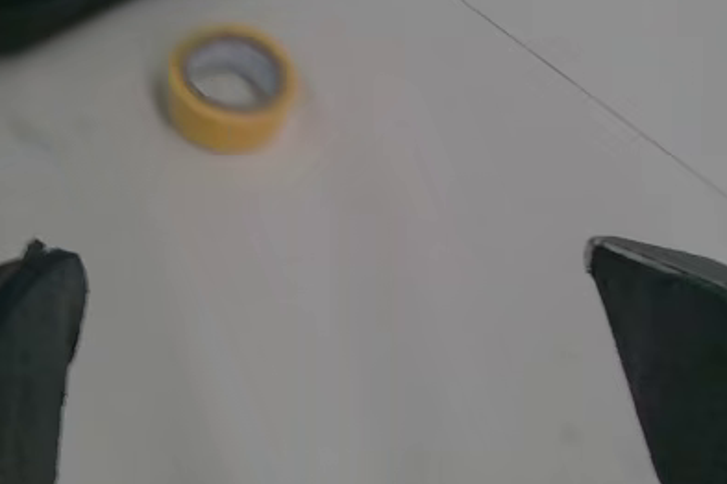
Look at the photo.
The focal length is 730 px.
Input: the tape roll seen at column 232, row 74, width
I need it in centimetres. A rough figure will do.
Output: 5 cm, roughly.
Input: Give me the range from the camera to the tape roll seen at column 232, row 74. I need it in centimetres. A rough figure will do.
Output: The tape roll seen at column 232, row 74 sits about 28 cm away.
